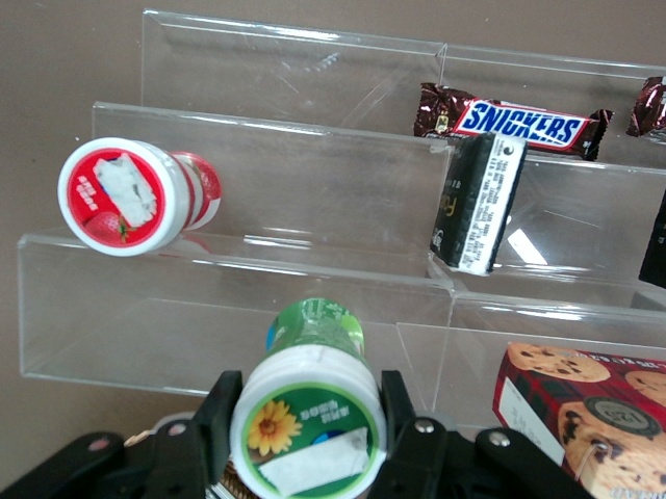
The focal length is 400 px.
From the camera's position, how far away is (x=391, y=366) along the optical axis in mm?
223

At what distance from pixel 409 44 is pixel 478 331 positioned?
24.2 centimetres

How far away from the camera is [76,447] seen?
0.097 m

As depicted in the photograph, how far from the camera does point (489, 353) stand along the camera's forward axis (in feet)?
0.725

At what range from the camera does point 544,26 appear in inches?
12.86

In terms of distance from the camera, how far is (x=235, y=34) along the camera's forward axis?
1.076 ft

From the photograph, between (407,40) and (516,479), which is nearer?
(516,479)

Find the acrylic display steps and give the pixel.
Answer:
[261,301]

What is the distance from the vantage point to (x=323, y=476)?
13.3 centimetres

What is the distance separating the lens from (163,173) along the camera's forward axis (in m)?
0.183

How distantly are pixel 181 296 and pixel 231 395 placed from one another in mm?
113

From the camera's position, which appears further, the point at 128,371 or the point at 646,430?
the point at 128,371

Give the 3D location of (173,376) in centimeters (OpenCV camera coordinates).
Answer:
(-9.2, 7.1, 22.3)

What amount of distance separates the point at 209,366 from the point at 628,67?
39.8 centimetres

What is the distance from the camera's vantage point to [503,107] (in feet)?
0.959

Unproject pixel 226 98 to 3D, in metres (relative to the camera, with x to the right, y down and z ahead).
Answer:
(-0.094, -0.129, 0.338)

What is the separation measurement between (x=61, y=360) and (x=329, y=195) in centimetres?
18.8

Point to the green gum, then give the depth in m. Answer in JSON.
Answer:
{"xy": [309, 417], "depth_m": 0.131}

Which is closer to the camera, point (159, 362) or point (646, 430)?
point (646, 430)
